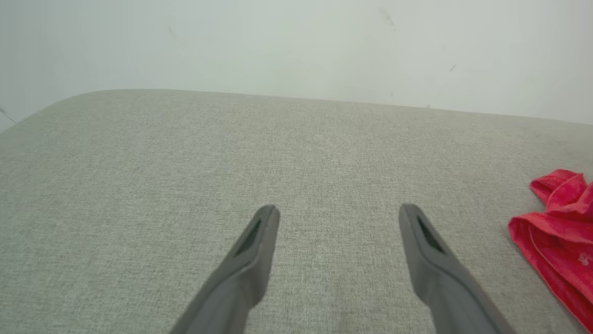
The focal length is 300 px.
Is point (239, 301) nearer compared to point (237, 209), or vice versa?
point (239, 301)

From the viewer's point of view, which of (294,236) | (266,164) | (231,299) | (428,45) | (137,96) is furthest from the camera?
(428,45)

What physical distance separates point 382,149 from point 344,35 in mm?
403

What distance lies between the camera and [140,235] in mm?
205

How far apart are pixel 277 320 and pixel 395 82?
0.60m

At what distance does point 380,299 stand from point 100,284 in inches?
6.12

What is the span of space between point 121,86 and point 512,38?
847mm

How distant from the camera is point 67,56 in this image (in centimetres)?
68.2

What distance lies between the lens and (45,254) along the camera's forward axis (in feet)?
0.65

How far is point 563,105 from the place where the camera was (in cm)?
65.0

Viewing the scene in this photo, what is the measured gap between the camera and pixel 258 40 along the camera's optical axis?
62.5cm

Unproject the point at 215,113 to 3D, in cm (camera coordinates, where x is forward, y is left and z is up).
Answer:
(36.0, 9.2, 6.2)

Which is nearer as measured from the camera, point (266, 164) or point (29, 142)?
point (266, 164)

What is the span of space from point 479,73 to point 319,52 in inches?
13.86

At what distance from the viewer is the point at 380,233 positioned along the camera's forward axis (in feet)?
0.65

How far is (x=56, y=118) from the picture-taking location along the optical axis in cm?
36.6

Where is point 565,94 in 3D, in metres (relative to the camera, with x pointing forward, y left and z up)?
(0.634, -0.623, 0.169)

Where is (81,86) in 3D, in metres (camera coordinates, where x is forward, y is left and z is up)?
(0.719, 0.478, 0.181)

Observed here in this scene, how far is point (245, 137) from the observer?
1.000ft

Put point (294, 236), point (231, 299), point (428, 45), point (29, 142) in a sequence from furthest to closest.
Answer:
point (428, 45) > point (29, 142) > point (294, 236) > point (231, 299)

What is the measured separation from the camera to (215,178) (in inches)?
9.79

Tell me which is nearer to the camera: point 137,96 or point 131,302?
point 131,302

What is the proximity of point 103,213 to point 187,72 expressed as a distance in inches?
20.60
